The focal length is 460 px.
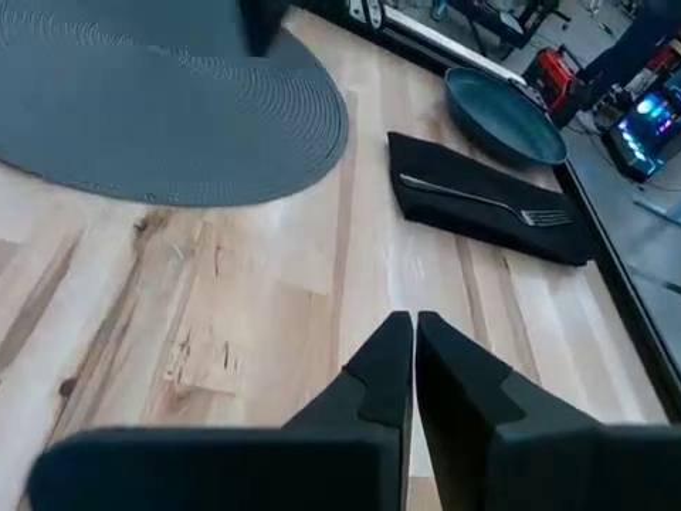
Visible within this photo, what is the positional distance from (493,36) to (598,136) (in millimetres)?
1126

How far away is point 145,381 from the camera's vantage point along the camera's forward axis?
9.13 inches

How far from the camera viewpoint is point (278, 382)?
0.26 metres

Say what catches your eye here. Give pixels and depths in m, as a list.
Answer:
- fork (542,219): 0.483 m

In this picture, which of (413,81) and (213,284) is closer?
(213,284)

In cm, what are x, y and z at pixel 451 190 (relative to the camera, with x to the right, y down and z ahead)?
(11.0, -6.3, 44.5)

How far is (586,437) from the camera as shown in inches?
1.47

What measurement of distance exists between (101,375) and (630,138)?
3.79 metres

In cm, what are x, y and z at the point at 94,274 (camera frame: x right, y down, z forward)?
(-13.3, 1.0, 25.7)

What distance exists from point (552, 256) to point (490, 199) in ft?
0.28

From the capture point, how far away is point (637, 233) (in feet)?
8.74

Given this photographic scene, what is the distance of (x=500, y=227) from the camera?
435 millimetres

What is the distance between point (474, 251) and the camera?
41.6 cm

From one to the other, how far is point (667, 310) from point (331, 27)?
242.4 centimetres

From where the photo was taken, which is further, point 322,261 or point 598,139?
point 598,139

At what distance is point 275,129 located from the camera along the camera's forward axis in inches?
16.16

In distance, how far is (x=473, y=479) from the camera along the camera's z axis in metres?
0.06

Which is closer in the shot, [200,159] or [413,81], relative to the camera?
[200,159]
